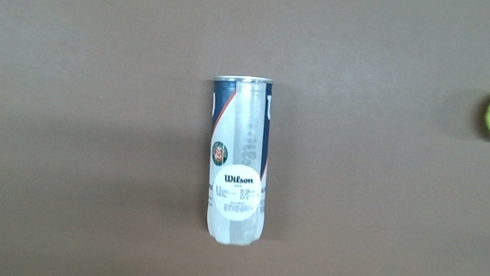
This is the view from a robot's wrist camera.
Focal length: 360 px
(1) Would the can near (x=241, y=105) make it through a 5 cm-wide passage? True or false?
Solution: False
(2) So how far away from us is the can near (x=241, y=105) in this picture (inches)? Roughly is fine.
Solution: 16 in
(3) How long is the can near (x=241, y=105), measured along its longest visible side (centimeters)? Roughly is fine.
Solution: 20 cm
